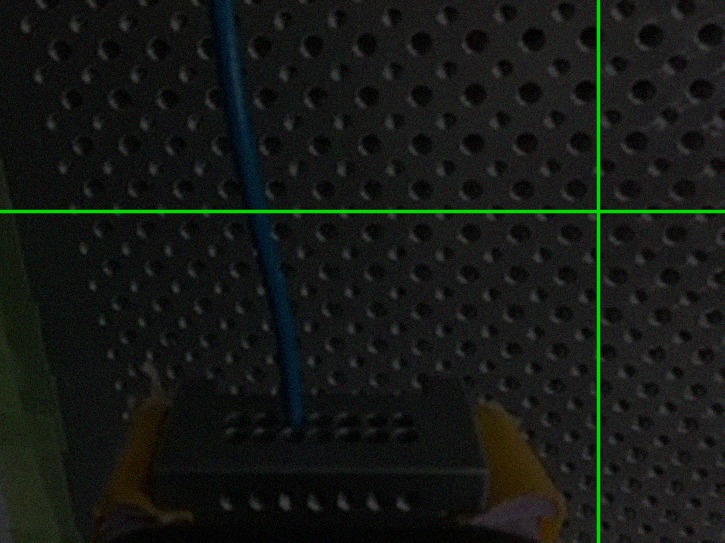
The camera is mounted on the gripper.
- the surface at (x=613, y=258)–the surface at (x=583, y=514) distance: 15.4 cm.
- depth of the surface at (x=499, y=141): 35.5 cm.
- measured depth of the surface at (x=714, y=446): 42.7 cm.
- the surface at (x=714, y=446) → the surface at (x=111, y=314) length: 28.8 cm.
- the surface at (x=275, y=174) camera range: 37.0 cm.
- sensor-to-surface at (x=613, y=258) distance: 37.7 cm.
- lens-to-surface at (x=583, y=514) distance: 46.1 cm.
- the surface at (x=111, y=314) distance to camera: 41.8 cm.
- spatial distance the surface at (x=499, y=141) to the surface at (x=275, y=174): 9.1 cm.
